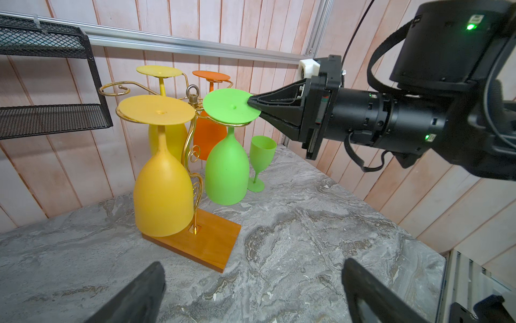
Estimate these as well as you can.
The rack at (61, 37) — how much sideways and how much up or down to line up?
Approximately 0.255 m left and 0.122 m up.
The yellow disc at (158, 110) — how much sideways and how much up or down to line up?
Approximately 0.105 m left and 0.048 m up.
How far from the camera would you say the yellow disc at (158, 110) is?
The yellow disc at (158, 110) sits about 0.201 m away.
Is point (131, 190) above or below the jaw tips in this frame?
In the frame, point (131, 190) is above the jaw tips.
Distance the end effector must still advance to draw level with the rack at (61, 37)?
Something like 0.225 m.
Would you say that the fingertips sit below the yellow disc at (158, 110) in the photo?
Yes.
